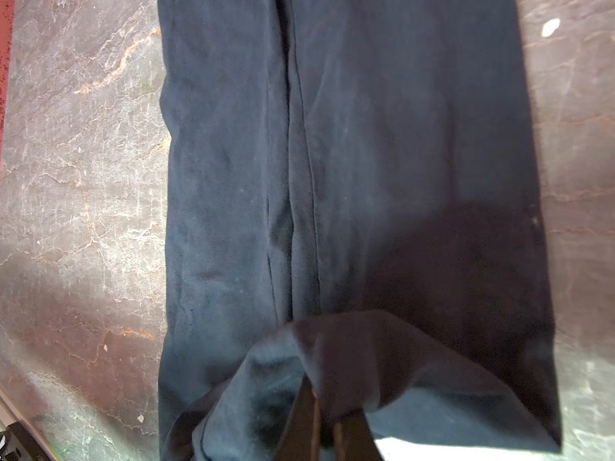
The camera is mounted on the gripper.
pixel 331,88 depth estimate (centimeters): 14.9
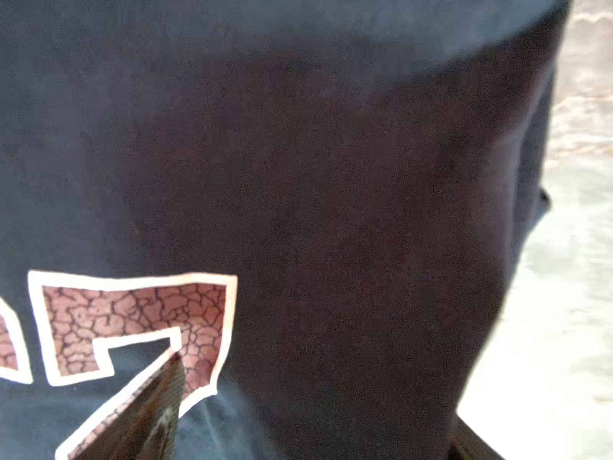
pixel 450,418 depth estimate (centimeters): 7.0
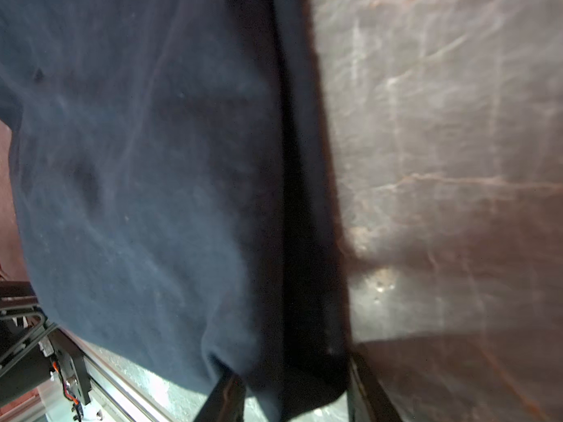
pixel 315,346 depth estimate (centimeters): 9.5
